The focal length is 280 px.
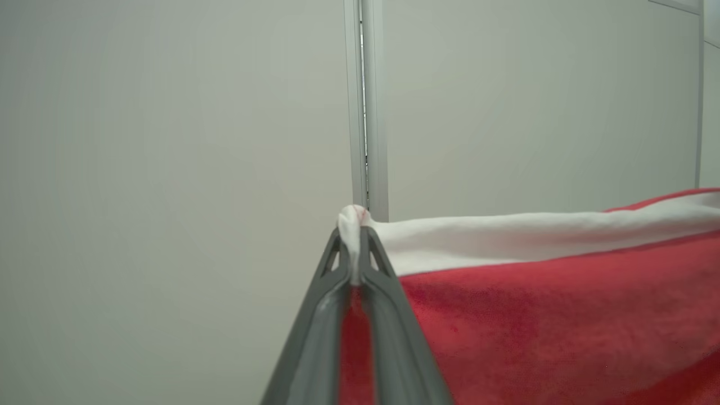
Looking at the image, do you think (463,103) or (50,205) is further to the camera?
(463,103)

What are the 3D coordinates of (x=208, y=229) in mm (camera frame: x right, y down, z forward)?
(-247, 22, 447)

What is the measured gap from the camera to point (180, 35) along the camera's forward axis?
1.325 feet

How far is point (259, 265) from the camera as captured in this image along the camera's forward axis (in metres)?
0.482

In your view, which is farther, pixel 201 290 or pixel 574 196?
pixel 574 196

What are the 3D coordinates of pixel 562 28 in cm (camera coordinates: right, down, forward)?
(41.3, -38.3, 53.8)

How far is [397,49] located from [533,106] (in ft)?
1.002

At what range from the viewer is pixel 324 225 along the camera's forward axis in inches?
20.34

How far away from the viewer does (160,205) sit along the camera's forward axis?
419 millimetres

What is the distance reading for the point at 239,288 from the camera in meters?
0.474

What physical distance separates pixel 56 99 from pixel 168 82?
14.6 cm

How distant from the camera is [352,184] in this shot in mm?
525

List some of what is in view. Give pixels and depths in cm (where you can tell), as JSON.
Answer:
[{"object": "pale partition wall", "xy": [169, 169], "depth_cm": 41.9}, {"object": "garment", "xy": [535, 292]}]

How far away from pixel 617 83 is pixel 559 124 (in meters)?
0.163

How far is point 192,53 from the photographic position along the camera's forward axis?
41.2 cm

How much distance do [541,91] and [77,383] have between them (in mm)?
980

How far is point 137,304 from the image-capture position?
0.421m
